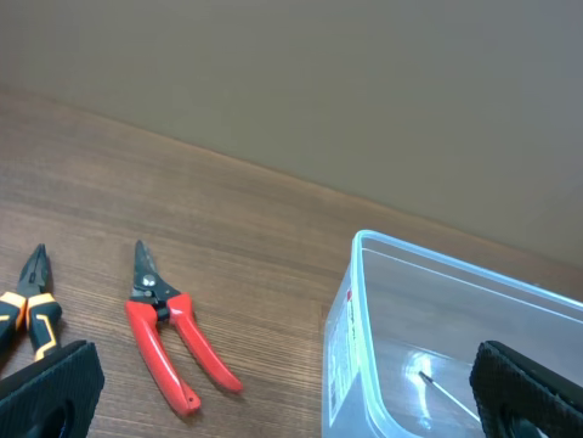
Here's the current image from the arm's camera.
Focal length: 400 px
With x counting up from the image's left edge, would assigning the yellow-handled pliers at pixel x=28, y=304's x to the red-handled pliers at pixel x=158, y=303 by mistake give an x that is too small or too large?
too small
Suppose a pointer is wrongly resting on the yellow-handled pliers at pixel x=28, y=304 instead of the red-handled pliers at pixel x=158, y=303. To fix it, should it slide right or left in the picture?
right
Sliding the camera sideways to centre the container at pixel x=423, y=304, which way should it move, right or left?
right
